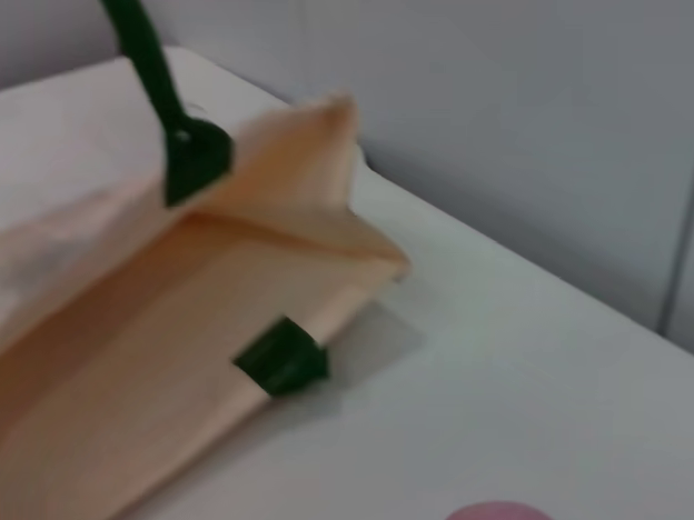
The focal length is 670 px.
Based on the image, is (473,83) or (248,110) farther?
(248,110)

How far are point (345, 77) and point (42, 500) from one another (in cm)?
42.2

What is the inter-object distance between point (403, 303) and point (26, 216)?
1.061ft

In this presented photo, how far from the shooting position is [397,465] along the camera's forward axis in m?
0.330

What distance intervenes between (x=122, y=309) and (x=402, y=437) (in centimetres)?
20.1

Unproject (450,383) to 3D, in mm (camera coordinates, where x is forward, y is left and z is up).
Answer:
(371, -57, -68)

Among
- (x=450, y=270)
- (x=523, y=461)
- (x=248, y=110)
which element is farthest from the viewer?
(x=248, y=110)

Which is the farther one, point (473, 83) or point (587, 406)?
point (473, 83)

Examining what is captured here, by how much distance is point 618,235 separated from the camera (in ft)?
1.374

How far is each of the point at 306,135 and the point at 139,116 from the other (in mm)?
327

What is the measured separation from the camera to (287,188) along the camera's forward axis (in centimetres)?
45.4

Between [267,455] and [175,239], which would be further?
[175,239]

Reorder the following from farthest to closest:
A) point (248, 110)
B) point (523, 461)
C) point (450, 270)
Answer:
1. point (248, 110)
2. point (450, 270)
3. point (523, 461)

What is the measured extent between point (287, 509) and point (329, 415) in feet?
0.191

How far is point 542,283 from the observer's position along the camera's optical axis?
1.432 ft

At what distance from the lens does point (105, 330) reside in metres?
0.417

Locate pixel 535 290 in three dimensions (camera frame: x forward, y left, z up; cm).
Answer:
(43.2, -12.1, -2.0)

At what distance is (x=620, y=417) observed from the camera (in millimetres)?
345

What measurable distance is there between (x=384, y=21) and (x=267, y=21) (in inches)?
7.34

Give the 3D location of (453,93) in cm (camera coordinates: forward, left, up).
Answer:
(49.9, -7.9, 12.3)

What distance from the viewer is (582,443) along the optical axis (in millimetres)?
333

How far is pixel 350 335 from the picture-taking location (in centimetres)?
40.8

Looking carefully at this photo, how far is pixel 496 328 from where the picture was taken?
1.327ft
